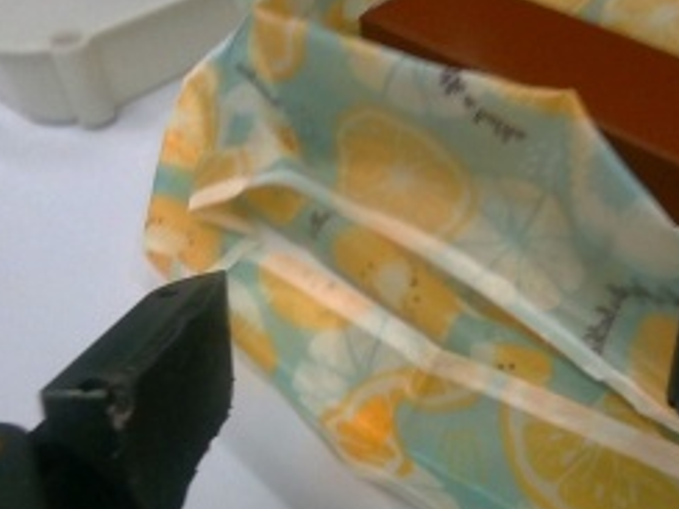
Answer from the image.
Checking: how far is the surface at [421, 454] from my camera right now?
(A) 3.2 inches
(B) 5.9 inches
(B)
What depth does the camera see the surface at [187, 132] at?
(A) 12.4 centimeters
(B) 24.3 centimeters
(B)
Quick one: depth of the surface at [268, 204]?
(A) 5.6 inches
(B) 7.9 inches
(B)
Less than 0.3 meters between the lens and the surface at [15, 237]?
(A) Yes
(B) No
(A)
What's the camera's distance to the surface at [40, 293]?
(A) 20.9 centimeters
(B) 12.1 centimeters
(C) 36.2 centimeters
(A)
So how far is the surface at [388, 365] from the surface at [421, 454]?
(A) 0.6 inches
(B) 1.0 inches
(B)
